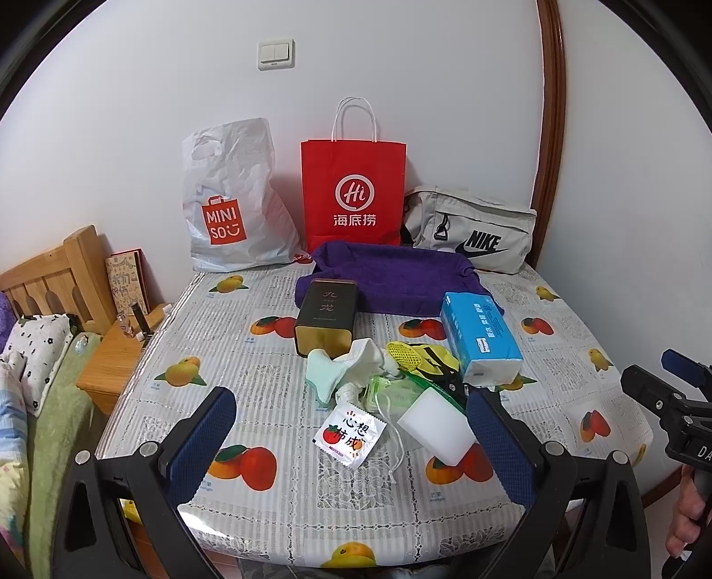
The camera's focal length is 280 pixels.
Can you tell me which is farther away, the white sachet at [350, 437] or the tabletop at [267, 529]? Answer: white sachet
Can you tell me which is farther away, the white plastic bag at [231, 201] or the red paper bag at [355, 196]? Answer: red paper bag
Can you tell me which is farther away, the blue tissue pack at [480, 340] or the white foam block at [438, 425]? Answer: blue tissue pack
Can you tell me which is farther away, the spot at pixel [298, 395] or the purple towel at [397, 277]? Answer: purple towel at [397, 277]
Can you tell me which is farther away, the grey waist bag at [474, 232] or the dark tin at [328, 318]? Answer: grey waist bag
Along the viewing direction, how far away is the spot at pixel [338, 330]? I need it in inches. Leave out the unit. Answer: 13.9
